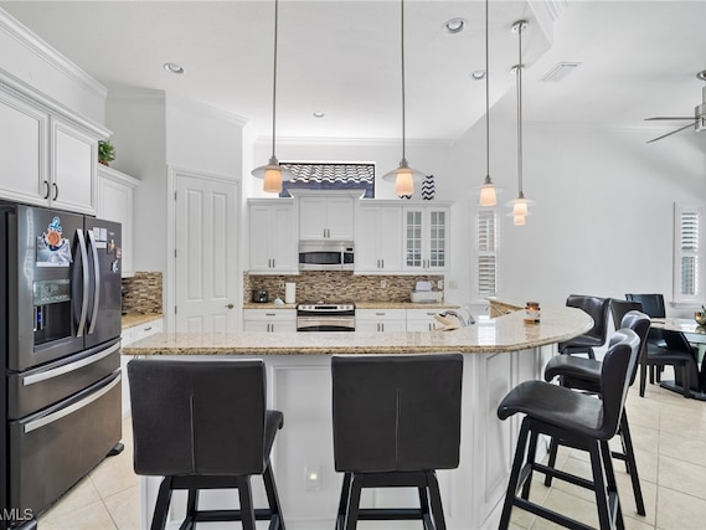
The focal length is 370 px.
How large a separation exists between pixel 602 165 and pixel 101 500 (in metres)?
6.51

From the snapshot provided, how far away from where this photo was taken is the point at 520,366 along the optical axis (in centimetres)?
217

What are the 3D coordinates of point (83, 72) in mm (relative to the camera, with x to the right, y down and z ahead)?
(-2353, -1679, 3144)

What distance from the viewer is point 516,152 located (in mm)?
5203

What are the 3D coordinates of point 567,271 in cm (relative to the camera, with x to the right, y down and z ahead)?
(300, 9, 521)

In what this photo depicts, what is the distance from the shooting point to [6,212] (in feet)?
5.67

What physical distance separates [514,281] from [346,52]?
3.75 meters

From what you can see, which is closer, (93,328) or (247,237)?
(93,328)

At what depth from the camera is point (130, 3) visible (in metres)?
2.35

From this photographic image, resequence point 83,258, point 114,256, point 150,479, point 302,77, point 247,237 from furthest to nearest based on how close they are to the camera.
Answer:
1. point 247,237
2. point 302,77
3. point 114,256
4. point 83,258
5. point 150,479

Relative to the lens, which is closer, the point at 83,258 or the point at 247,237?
the point at 83,258

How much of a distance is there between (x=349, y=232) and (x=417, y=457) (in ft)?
12.0

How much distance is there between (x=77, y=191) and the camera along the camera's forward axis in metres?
2.47

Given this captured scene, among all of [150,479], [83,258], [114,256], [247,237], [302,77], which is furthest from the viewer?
[247,237]

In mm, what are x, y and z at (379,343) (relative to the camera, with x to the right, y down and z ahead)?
(115, 351, 1650)

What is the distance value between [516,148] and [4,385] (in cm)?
573

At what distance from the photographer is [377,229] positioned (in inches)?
191

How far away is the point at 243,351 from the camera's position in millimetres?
1538

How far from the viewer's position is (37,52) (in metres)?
2.67

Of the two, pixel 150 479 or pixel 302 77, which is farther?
pixel 302 77

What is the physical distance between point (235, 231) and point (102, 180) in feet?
4.61

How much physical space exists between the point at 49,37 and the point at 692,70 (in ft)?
18.6

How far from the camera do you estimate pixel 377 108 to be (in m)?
4.01
